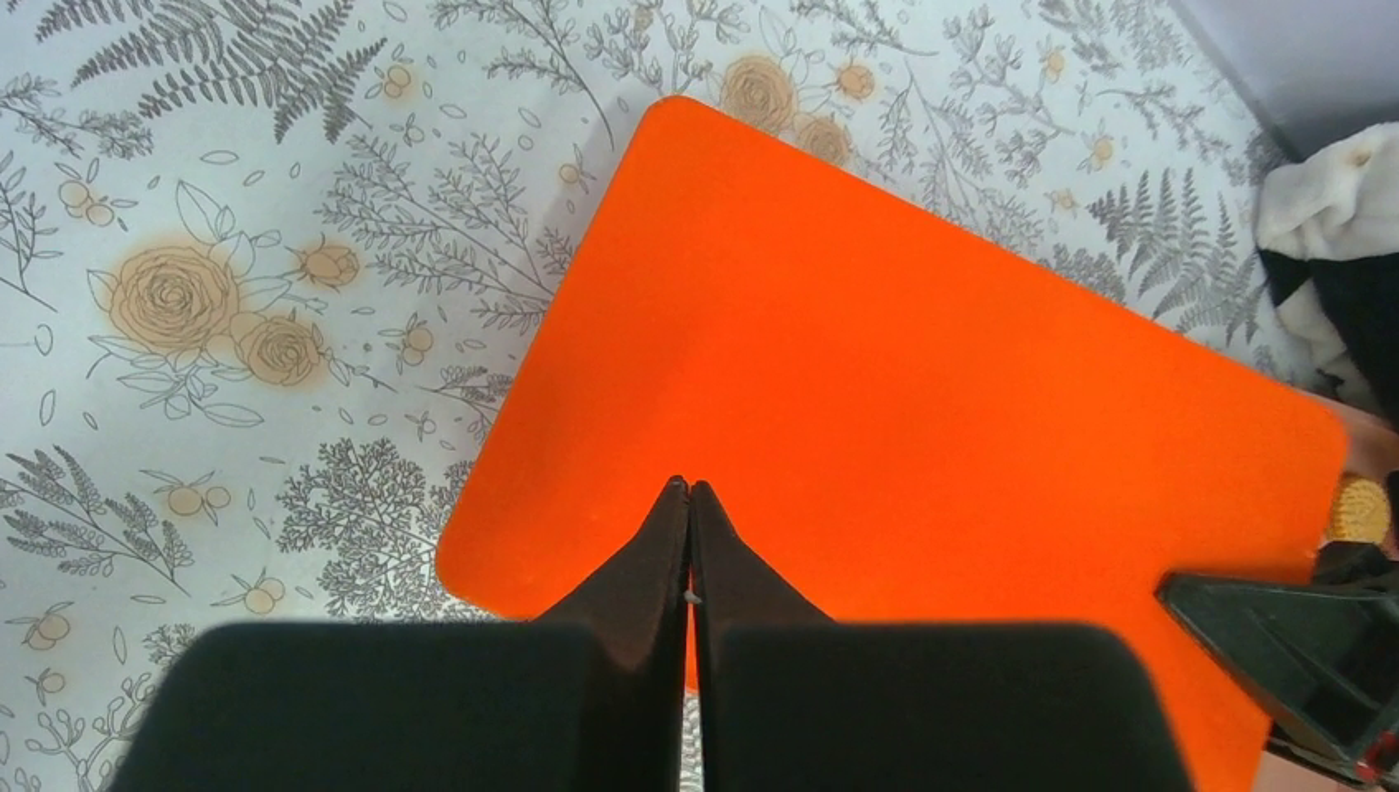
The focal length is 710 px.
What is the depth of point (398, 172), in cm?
29.3
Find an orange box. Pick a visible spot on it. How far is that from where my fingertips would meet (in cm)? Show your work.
Where the fingertips would meet: at (692, 493), depth ≈ 14.9 cm
Orange box: at (979, 449), depth ≈ 27.3 cm
Forward = object depth − fingertip depth = 27.3 − 14.9 = 12.4 cm
Right of the fingertips ≈ 10.8 cm
Down from the fingertips ≈ -0.1 cm
Distance = √(forward² + right² + down²) = √(12.4² + 10.8² + (-0.1)²) = 16.4 cm
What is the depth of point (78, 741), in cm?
26.0
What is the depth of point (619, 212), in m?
0.27
